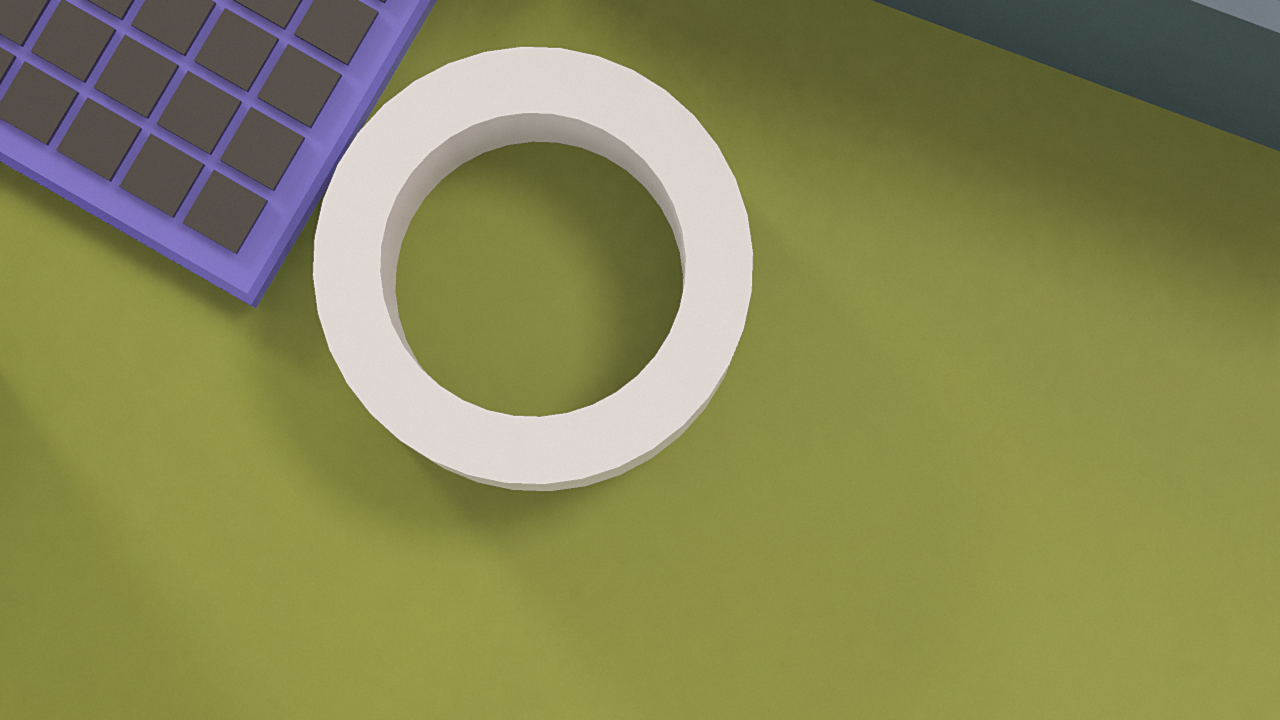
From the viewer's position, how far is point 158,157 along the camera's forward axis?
2.620 ft

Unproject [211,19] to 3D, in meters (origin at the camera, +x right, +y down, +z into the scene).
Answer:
(-0.112, -0.089, 0.805)

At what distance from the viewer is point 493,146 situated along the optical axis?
0.811 m

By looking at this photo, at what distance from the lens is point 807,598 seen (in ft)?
2.646

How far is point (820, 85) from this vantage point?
817 millimetres

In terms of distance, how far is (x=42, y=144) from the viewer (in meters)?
0.802

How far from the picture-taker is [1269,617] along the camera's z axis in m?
0.806

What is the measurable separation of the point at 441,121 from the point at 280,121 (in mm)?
56

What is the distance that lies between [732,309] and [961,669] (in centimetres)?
11.9

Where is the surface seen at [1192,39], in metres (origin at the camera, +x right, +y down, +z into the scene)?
(0.131, -0.076, 0.732)

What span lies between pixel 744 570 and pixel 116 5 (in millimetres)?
220

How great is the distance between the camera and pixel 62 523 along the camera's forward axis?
0.808m

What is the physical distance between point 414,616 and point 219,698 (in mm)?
55

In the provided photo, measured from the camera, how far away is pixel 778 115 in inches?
32.15

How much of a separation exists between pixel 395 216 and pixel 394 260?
0.089ft

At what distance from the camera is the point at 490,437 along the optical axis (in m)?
0.762

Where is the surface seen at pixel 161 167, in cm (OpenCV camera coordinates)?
(-12.4, -5.0, 79.8)

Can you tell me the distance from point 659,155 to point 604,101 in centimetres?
1.9
